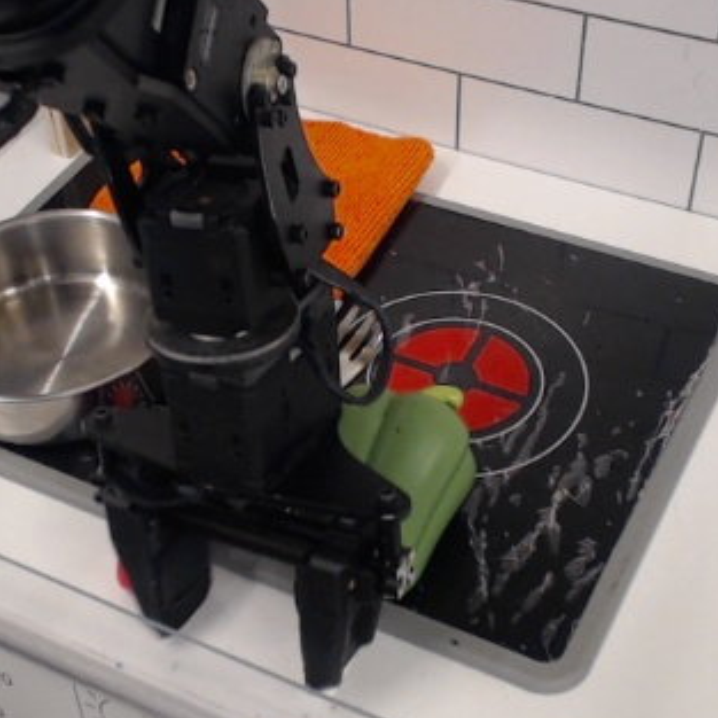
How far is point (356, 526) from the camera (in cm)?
36.9
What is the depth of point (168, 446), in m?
0.385
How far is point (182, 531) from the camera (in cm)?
41.5
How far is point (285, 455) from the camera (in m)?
0.371
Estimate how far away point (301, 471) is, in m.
0.372
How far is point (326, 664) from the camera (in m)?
0.383
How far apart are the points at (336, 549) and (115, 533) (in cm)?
7.1
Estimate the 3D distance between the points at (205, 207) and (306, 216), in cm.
2.6
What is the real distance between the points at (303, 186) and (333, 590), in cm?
10.5
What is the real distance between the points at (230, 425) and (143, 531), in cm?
5.5
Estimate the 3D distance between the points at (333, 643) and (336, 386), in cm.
7.0
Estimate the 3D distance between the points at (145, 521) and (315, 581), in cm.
5.7
